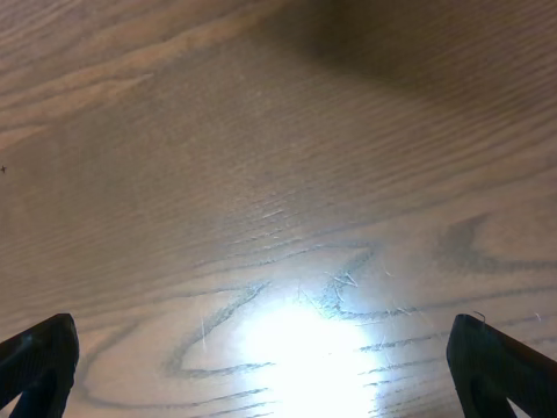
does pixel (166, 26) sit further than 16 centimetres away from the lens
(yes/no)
yes
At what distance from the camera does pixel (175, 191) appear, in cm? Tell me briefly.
The camera depth at pixel (175, 191) is 29.6 centimetres.
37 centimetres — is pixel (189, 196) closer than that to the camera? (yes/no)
yes
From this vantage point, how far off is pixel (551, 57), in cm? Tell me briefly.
Measured from the camera, pixel (551, 57) is 24.5 centimetres away.
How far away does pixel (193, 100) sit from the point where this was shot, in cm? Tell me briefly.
Pixel (193, 100) appears at a camera distance of 28.6 centimetres.
